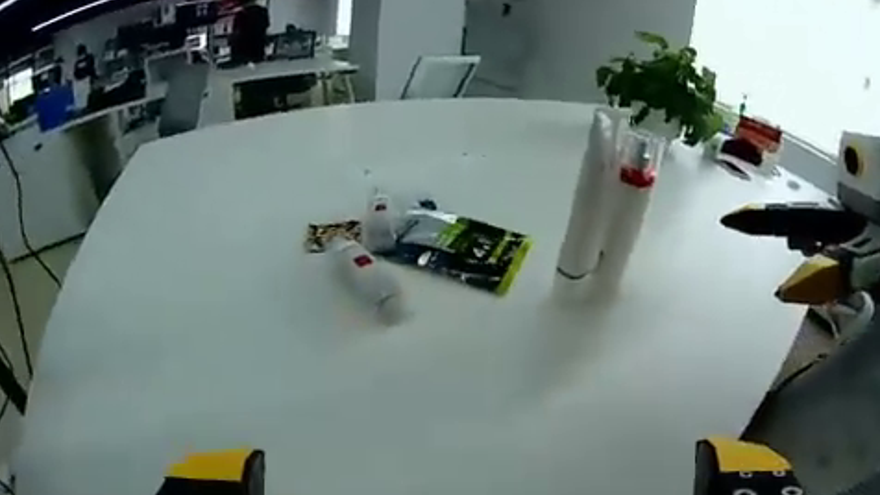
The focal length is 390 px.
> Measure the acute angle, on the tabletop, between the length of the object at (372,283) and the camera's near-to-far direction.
approx. 45 degrees
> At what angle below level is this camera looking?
approx. 31 degrees
